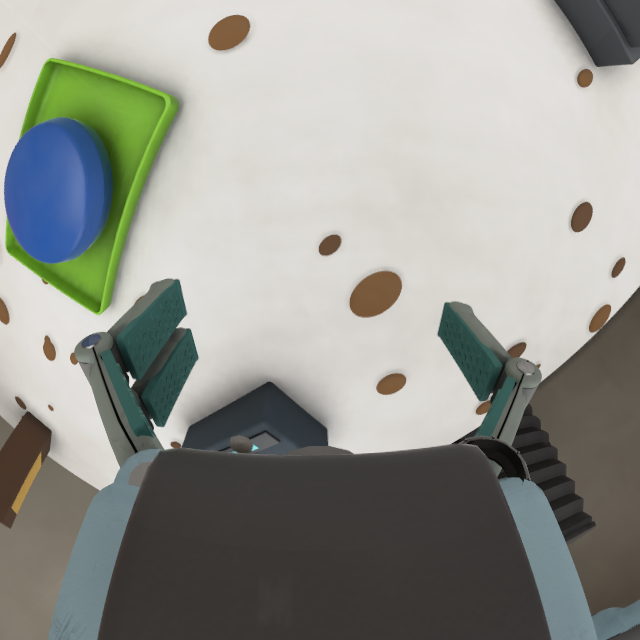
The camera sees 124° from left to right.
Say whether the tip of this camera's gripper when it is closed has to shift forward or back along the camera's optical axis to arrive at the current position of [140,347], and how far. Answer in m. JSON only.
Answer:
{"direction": "back", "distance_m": 0.044}

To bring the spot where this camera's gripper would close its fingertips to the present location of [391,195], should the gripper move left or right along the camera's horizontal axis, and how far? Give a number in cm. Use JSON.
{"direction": "right", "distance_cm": 4.9}

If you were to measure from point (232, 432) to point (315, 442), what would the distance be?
7.7 centimetres

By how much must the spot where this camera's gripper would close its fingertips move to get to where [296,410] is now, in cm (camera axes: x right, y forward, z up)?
(-1.9, 12.9, -8.3)

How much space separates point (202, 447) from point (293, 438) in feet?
0.29

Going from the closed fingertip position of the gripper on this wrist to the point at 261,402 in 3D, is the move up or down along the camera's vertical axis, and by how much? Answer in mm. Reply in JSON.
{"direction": "down", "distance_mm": 69}

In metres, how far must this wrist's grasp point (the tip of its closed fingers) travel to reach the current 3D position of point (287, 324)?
0.10

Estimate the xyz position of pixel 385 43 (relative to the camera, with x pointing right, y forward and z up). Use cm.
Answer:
(4.0, 12.2, 17.1)

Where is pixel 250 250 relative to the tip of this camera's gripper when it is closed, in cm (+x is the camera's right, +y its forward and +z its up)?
(-4.6, 6.2, 4.8)

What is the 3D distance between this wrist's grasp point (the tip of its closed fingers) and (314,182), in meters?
0.10

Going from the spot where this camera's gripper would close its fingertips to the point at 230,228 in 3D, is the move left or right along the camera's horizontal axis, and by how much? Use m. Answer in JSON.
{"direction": "left", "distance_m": 0.058}

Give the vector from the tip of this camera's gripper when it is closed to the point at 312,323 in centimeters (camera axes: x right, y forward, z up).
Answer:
(-0.4, 9.4, -0.3)

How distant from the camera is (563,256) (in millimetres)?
194

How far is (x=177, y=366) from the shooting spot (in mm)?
118

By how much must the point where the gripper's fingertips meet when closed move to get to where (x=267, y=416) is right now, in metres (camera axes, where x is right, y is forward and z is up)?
(-0.039, 0.088, -0.076)

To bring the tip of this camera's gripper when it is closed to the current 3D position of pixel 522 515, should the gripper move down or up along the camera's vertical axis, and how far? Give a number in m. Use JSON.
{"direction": "down", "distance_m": 0.030}

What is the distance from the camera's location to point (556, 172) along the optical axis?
0.517ft

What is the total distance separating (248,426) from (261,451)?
33 mm

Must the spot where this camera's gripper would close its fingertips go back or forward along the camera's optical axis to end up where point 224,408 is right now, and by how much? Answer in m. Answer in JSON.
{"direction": "forward", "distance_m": 0.136}

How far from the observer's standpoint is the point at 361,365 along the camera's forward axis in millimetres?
249
